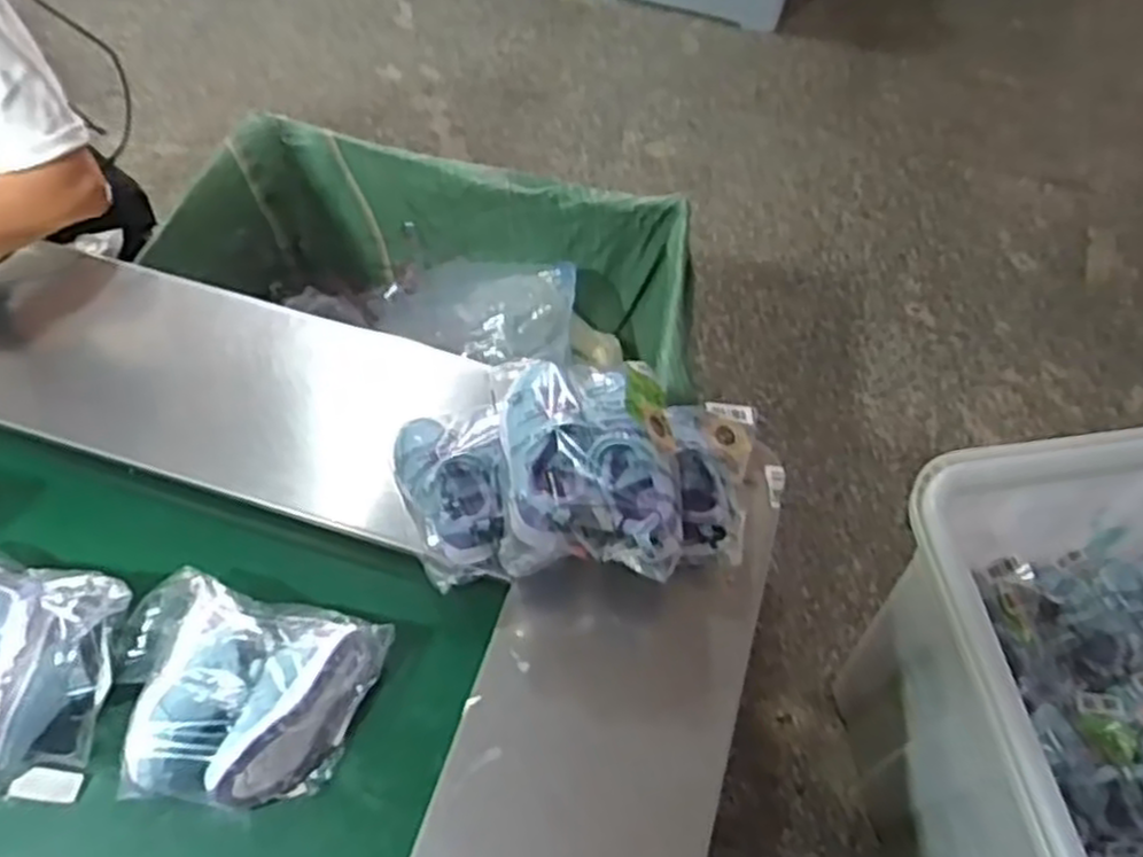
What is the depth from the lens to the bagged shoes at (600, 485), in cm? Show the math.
Edges: (534, 362), (534, 573)
Actual size across the view: about 20.2 cm
Size in the image = 573 - 362 = 211 px
Focal length: about 870 px
Distance from the camera = focal length * actual size / size in the image = 870 * 20.2 / 211 = 83.3 cm
